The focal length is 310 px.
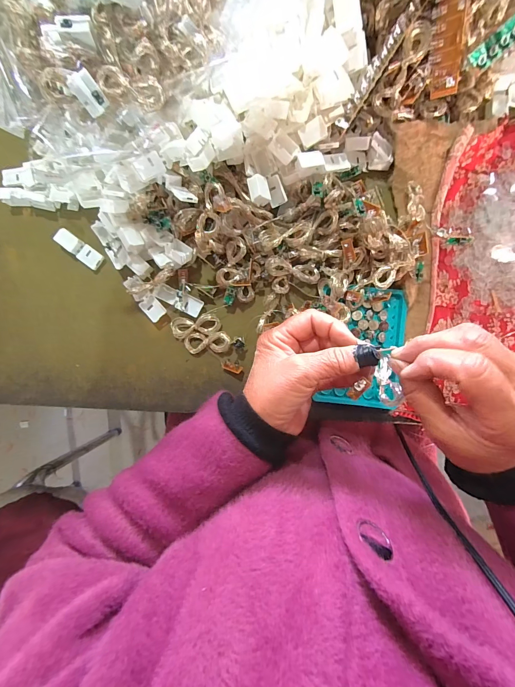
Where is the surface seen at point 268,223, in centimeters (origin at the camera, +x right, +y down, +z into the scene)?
(1.2, -12.6, 32.4)

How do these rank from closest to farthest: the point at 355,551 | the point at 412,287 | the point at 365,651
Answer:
1. the point at 365,651
2. the point at 355,551
3. the point at 412,287

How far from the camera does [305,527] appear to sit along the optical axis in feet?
0.74

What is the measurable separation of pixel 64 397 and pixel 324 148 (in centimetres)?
38.1

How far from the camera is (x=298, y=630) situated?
0.16 metres

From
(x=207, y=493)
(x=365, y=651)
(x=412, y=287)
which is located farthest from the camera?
(x=412, y=287)

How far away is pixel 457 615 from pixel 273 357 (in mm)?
198

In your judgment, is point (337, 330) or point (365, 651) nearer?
point (365, 651)

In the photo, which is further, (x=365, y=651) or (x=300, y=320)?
(x=300, y=320)

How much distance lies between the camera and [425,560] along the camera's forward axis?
0.706 ft

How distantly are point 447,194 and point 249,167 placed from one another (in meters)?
0.21

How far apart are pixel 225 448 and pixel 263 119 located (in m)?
0.29

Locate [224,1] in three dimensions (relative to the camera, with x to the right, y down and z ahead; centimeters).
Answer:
(-3.0, -31.4, 28.3)

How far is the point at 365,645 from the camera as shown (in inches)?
6.53

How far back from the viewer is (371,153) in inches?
13.19

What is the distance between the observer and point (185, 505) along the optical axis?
0.814 feet

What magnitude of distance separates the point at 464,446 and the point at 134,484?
0.841 ft

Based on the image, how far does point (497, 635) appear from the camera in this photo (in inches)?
6.74

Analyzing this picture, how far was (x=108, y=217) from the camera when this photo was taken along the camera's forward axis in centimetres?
31.7

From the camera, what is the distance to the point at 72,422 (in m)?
1.04

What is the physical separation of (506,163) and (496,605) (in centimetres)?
40.7

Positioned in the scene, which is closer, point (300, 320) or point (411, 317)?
point (300, 320)

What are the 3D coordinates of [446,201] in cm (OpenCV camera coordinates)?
(20.6, -15.4, 33.5)
